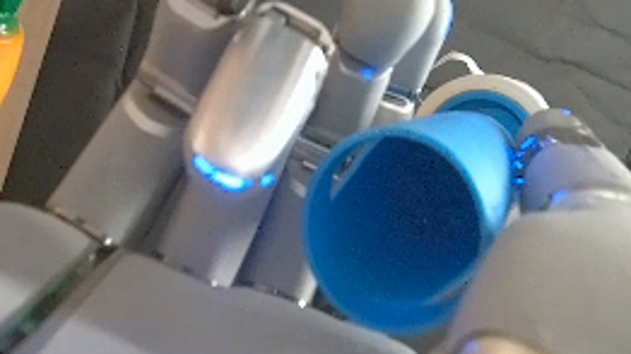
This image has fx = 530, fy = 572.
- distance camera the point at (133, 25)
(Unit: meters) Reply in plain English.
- The camera sees the point at (133, 25) at a depth of 0.556 m.
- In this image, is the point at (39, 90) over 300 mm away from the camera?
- yes
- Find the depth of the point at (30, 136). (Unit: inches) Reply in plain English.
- Looking through the camera, the point at (30, 136) is about 21.0 in away.
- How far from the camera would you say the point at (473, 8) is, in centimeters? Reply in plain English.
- The point at (473, 8) lies at roughly 71.5 cm from the camera.
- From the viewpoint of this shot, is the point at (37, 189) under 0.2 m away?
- no
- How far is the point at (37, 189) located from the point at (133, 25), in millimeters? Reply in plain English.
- Measured point to point, the point at (37, 189) and the point at (133, 25) are 190 mm apart.
